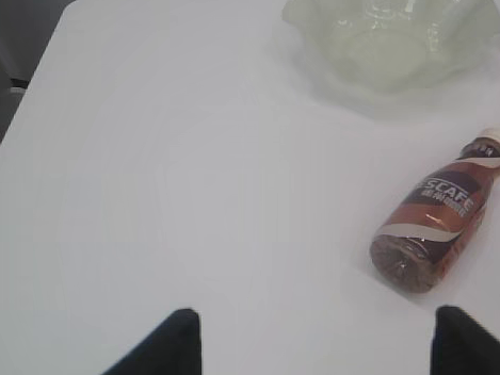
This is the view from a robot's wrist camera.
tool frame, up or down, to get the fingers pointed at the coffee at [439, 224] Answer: down
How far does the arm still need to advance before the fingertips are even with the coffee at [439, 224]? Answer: 23.8 centimeters
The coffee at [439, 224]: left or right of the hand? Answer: right
